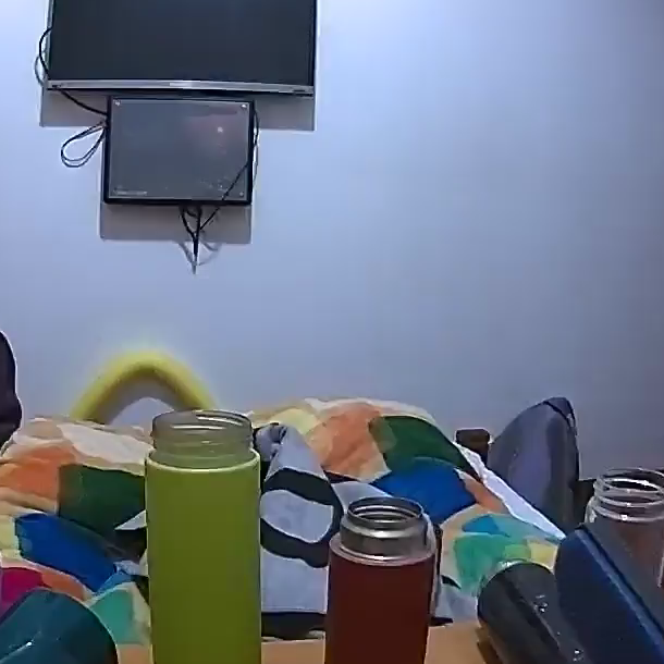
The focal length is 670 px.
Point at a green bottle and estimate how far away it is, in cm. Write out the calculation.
Pixel: (203, 471)
Edge pixels: (146, 570), (257, 569)
Span in the image = √((257 - 146)² + (570 - 569)²) = 111 px
Actual span ≈ 6.0 cm
Depth = focal length × actual span / span in the image = 670 × 6.0 / 111 = 36.2 cm
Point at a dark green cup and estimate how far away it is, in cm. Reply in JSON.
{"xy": [46, 659], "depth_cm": 31.6}
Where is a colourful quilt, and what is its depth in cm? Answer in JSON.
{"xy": [63, 496], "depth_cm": 86.0}
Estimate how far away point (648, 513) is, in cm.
40.7
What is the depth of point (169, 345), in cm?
189.9
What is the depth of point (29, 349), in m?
1.834
